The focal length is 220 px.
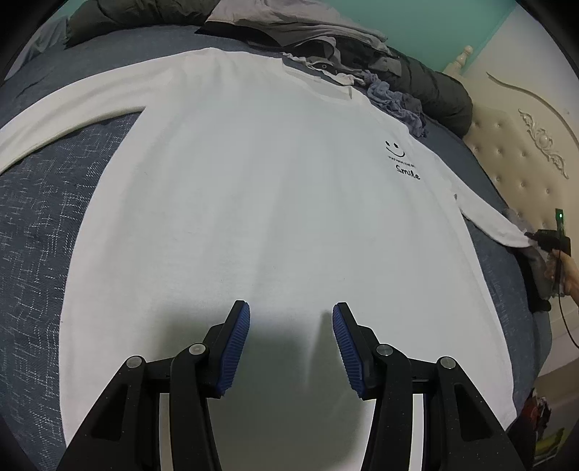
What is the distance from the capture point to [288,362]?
110mm

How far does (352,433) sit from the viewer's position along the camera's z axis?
0.321 feet

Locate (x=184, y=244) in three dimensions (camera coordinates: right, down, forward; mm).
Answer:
(-60, -2, 116)

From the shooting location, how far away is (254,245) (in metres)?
0.134

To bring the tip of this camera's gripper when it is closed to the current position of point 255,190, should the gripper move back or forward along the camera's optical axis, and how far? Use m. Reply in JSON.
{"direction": "forward", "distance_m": 0.023}

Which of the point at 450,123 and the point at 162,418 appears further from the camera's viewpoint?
the point at 450,123

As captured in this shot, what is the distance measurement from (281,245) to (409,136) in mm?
434

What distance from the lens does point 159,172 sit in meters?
0.128

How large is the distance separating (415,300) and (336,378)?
10.5 cm

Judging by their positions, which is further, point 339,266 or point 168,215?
point 339,266

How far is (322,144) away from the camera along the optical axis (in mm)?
221

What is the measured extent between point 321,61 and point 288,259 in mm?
562

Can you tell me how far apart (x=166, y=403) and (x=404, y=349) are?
6.40 inches

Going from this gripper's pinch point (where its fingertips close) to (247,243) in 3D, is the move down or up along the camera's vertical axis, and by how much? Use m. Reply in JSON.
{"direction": "up", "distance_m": 0.037}

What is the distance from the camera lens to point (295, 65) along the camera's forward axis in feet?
1.292

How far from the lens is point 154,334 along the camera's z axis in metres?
0.088

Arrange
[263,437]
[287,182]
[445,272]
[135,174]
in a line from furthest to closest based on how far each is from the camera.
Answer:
[445,272] > [287,182] > [135,174] > [263,437]

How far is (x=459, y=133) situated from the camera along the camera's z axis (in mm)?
753

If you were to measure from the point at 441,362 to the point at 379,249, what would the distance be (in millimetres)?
125

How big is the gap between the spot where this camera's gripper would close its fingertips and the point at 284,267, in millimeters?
24

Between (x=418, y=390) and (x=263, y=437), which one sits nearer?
(x=418, y=390)

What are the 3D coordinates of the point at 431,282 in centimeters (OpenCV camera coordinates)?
(14.4, 3.5, 19.4)

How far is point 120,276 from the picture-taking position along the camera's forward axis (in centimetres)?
9.3

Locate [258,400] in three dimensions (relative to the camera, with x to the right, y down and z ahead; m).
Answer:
(-0.016, 0.077, 0.094)

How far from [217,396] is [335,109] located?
0.365m

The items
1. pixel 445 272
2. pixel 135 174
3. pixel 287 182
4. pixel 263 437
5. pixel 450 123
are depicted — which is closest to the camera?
pixel 263 437

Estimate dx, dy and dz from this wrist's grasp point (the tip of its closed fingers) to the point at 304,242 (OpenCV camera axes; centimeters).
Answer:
(1.0, -3.8, 1.9)
